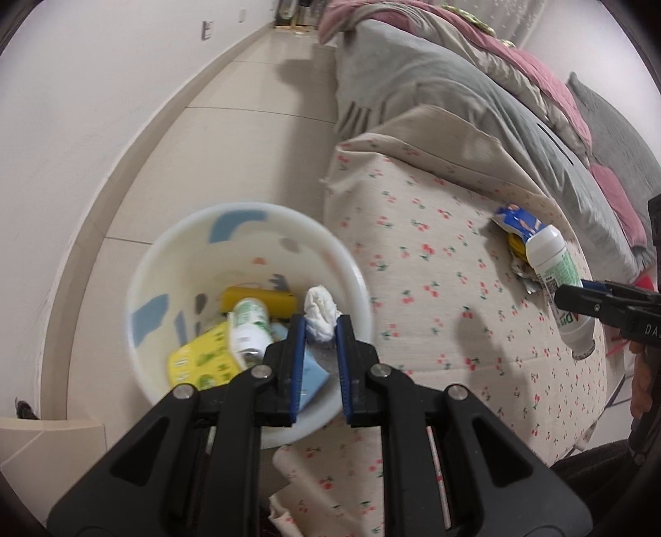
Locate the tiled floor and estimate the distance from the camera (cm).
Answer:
[248,136], 69.1 cm

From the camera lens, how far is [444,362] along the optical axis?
0.17m

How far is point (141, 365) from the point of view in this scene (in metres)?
0.13

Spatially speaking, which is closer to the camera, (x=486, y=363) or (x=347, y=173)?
(x=486, y=363)

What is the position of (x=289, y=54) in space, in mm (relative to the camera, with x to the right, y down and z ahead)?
(-188, -1255, 1167)

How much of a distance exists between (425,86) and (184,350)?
364 mm

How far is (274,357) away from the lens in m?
0.08

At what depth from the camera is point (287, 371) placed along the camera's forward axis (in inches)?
2.96

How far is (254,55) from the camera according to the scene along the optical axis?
42.76 inches

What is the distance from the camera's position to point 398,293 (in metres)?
0.18

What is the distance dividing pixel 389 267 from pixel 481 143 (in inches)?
7.57

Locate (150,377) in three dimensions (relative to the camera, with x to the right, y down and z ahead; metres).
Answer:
(-0.118, 0.082, 0.135)

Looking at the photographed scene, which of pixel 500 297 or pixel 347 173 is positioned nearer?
pixel 500 297

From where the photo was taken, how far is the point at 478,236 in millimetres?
247

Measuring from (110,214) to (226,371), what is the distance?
0.57 meters

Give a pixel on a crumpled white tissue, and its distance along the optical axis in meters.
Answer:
[320,310], 0.128 meters

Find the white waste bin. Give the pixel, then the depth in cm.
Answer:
[145, 264], 16.2 cm

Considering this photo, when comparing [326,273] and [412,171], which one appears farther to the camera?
[412,171]

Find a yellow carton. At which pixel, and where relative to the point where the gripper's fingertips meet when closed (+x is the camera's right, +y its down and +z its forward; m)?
(203, 359), offset (-0.085, 0.038, 0.031)

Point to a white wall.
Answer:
(83, 103)

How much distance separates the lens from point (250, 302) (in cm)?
24.6

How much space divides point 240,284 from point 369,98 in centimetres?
37.8
